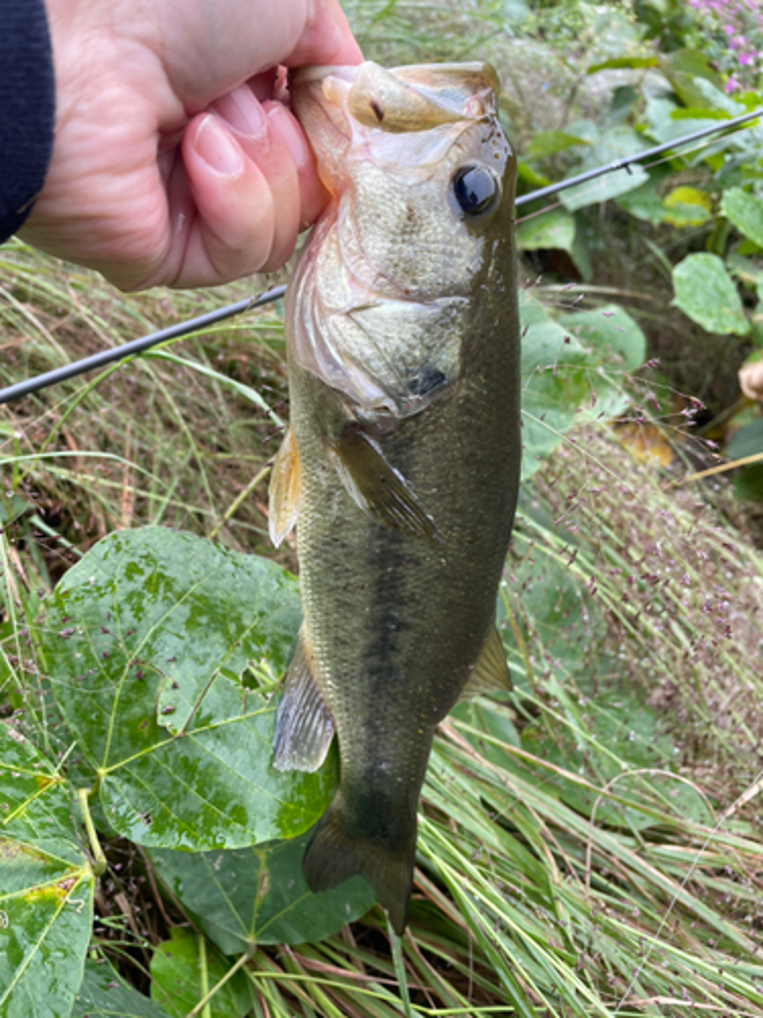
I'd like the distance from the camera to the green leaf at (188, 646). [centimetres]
46.9 centimeters
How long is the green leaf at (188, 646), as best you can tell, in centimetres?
12.0 centimeters
